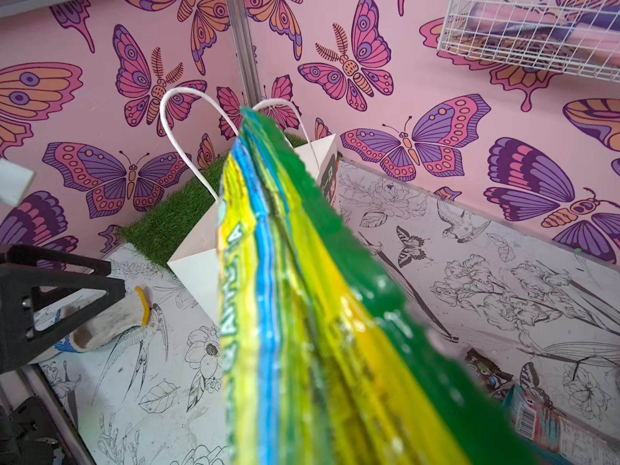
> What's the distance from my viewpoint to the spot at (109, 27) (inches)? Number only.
18.0
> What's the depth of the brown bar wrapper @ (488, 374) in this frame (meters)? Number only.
0.365
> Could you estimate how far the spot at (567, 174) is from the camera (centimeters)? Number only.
47.1
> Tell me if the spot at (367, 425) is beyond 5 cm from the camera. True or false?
True.
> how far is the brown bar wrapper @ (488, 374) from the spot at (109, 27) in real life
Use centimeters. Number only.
80.5
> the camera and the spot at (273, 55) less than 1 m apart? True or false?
True.
